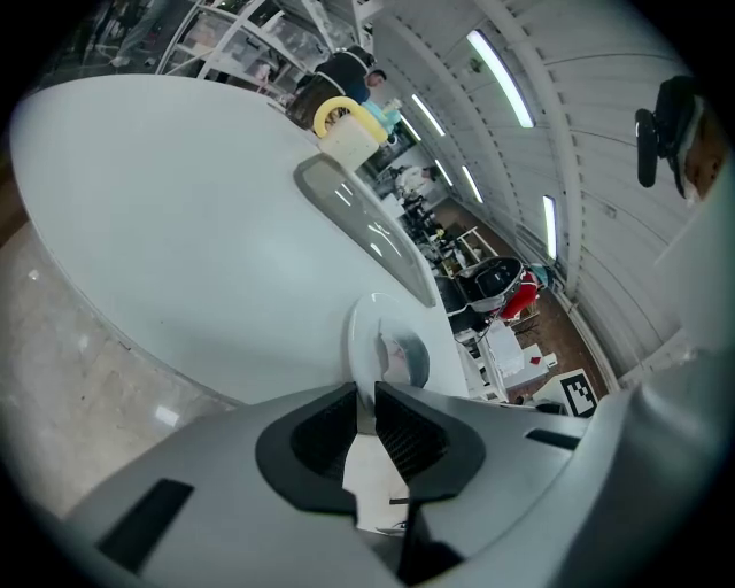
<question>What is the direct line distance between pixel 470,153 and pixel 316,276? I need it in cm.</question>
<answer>523 cm.</answer>
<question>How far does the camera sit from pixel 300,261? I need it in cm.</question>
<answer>13 cm.</answer>
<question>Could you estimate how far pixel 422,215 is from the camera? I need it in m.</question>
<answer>4.44 m.</answer>
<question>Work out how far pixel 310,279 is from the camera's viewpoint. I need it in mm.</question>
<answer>135 mm.</answer>
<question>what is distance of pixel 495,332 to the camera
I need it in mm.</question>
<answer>1355 mm.</answer>
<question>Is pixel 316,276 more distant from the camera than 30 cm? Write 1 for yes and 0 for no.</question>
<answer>0</answer>
